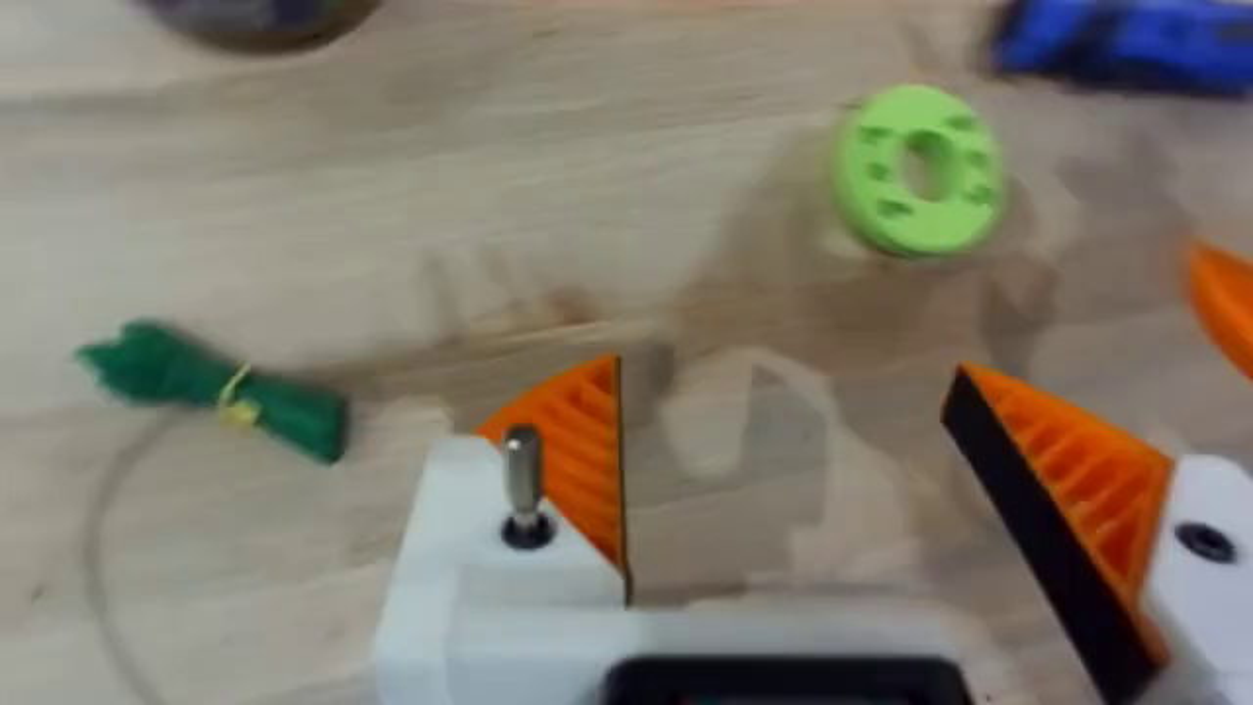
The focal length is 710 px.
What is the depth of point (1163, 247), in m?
0.419
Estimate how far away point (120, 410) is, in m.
0.301
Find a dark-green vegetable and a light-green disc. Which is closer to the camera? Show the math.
Dark-green vegetable: at (206, 382), depth ≈ 28.9 cm
Light-green disc: at (921, 165), depth ≈ 38.9 cm
Compare the depths: 28.9 < 38.9
Answer: dark-green vegetable
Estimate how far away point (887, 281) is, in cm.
38.0
